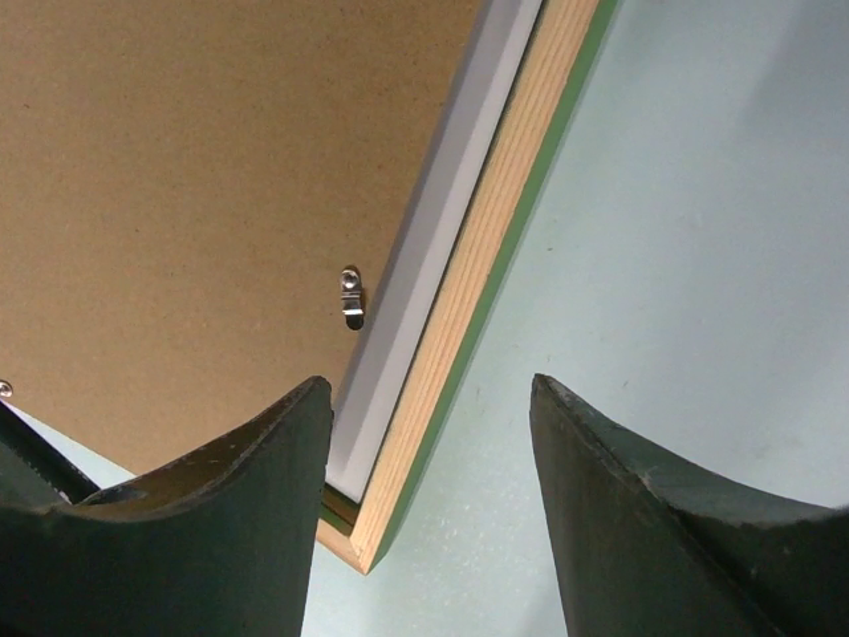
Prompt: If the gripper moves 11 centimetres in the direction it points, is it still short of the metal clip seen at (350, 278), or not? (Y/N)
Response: N

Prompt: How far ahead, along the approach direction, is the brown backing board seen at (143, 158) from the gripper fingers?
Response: 11.0 centimetres or so.

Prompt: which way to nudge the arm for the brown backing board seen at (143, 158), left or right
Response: From what I can see, left.

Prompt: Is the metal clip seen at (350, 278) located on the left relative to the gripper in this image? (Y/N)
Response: Y

